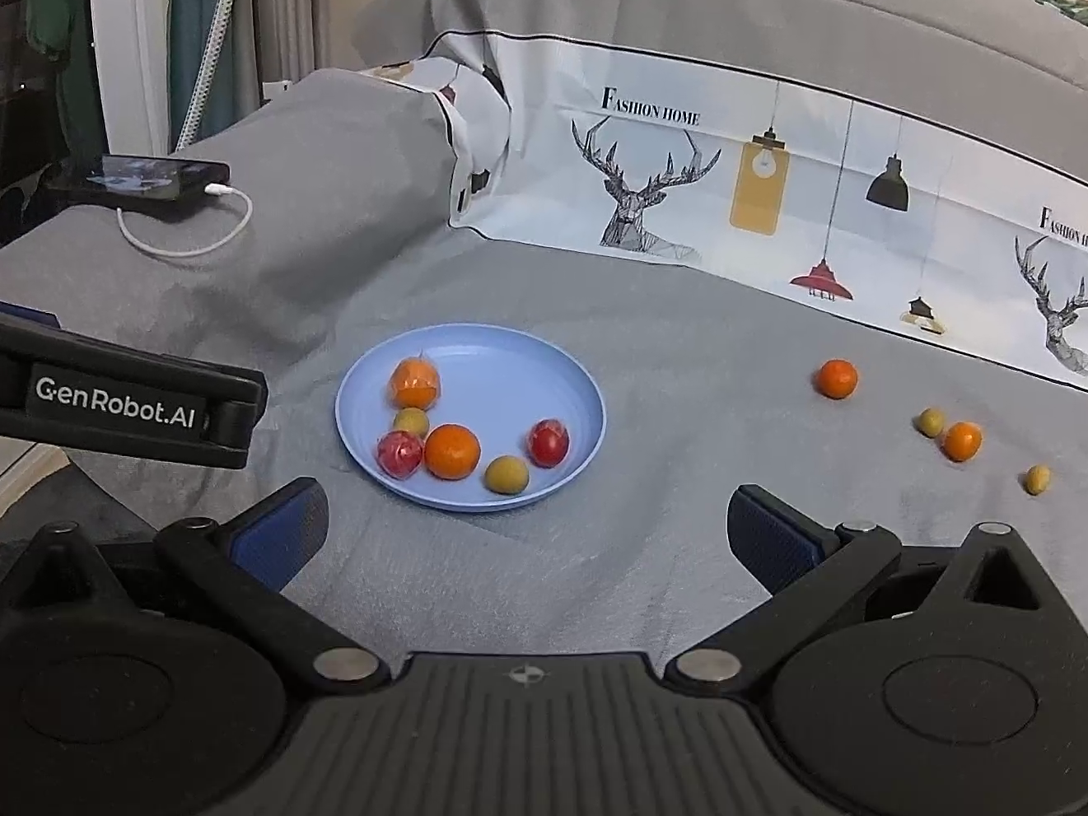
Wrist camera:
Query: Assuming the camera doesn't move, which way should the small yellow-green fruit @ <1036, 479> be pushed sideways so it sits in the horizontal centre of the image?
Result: Left.
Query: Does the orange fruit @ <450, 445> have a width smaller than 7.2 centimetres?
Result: Yes.
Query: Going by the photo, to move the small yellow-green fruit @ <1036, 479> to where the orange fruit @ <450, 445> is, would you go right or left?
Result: Left.
